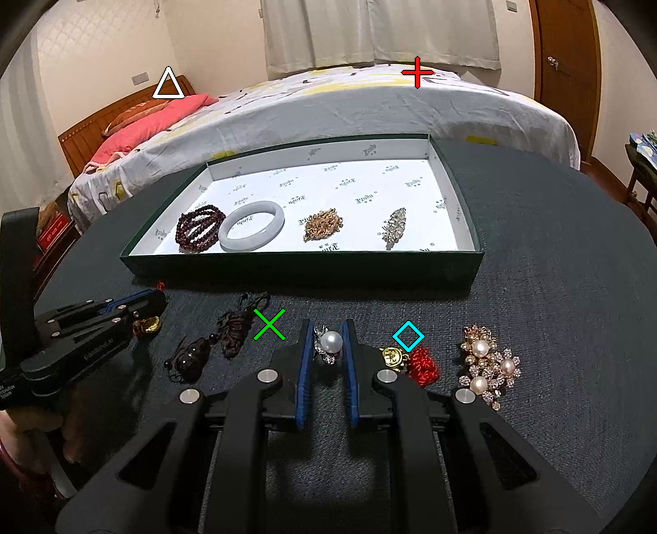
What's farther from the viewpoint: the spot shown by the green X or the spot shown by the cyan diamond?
spot shown by the green X
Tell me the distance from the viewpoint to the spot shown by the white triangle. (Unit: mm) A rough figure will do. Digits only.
1390
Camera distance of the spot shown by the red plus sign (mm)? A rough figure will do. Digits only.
830
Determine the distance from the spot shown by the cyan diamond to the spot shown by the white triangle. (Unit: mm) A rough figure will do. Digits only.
2457
